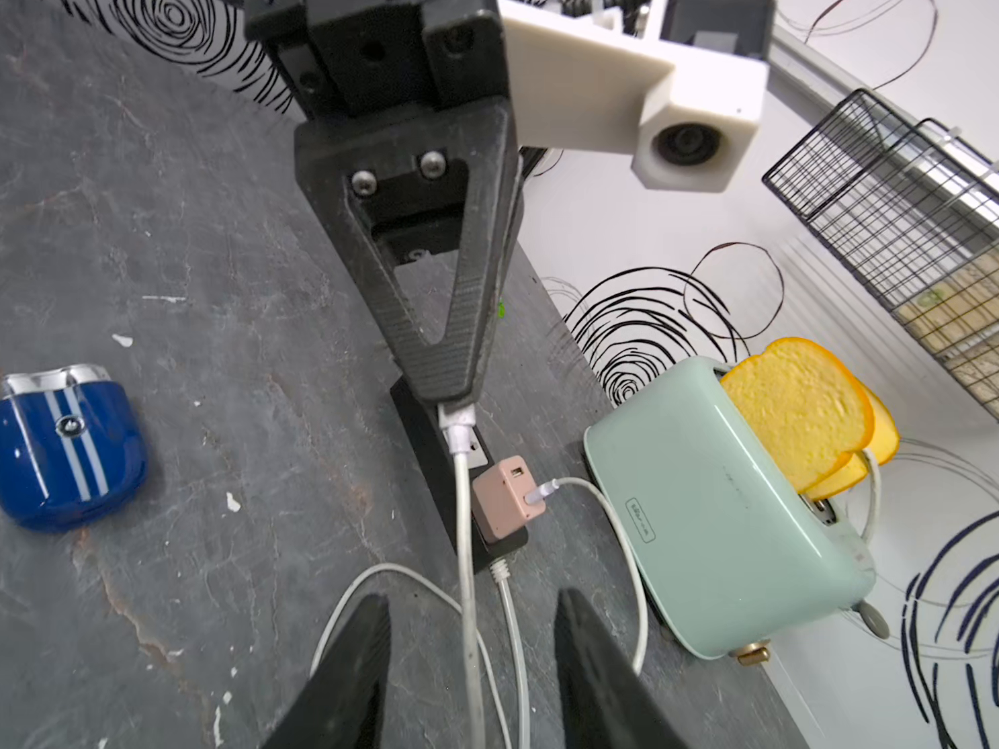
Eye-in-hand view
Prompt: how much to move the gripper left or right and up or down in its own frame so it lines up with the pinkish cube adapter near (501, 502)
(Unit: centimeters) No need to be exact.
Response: Right by 2 cm and down by 13 cm

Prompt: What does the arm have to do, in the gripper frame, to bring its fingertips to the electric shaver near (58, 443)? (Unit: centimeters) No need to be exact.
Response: Left by 19 cm, down by 3 cm and forward by 10 cm

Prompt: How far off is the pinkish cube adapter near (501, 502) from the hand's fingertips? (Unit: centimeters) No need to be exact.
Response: 21 cm

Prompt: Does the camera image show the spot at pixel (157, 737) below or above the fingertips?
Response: Below

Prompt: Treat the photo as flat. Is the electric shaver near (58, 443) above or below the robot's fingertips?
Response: Above

